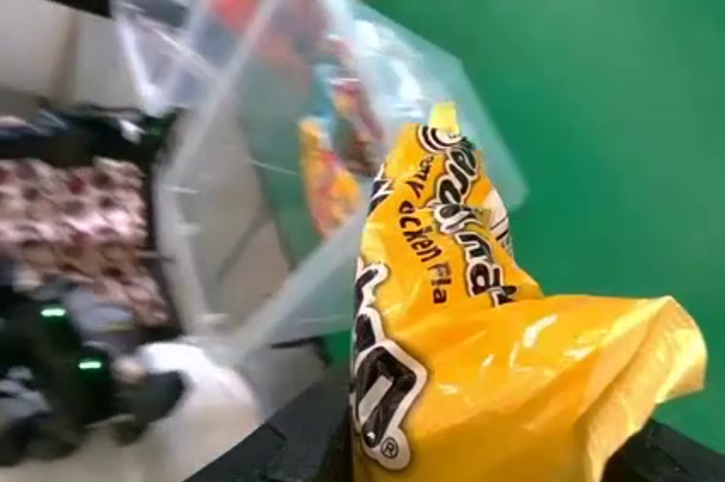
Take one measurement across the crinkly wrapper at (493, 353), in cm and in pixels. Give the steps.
Actual span ≈ 4.8 cm
Endpoints: (351, 350), (704, 359)
Span in pixels = √((704 - 351)² + (359 - 350)²) = 353 px
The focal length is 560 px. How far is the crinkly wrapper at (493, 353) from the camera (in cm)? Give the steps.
Distance = focal length · actual span / span in pixels = 560 · 4.8 / 353 = 7.6 cm
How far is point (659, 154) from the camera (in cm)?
32.8
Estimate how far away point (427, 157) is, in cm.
10.8
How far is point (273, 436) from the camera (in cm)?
7.1
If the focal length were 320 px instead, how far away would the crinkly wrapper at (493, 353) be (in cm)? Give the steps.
Distance = focal length · actual span / span in pixels = 320 · 4.8 / 353 = 4.4 cm
